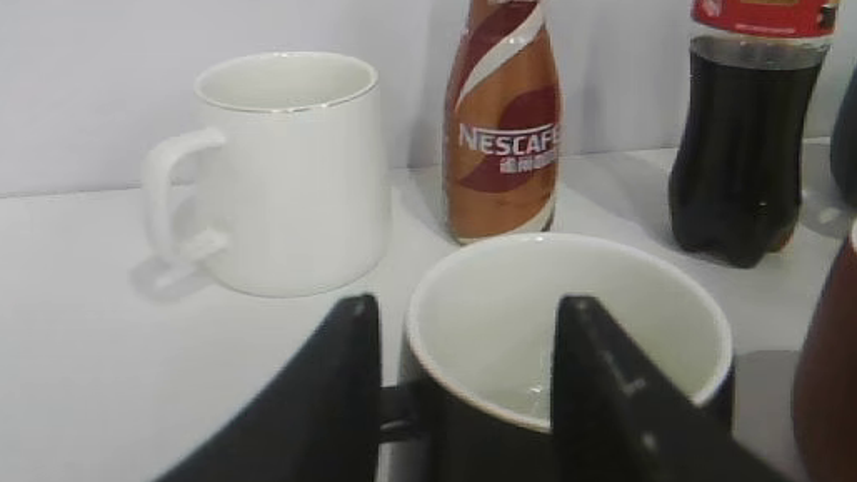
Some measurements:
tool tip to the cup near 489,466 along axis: 3.8 centimeters
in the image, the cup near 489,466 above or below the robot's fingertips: below
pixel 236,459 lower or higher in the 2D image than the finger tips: lower
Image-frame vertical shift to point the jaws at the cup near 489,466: down
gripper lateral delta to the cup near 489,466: right by 0.6 centimeters
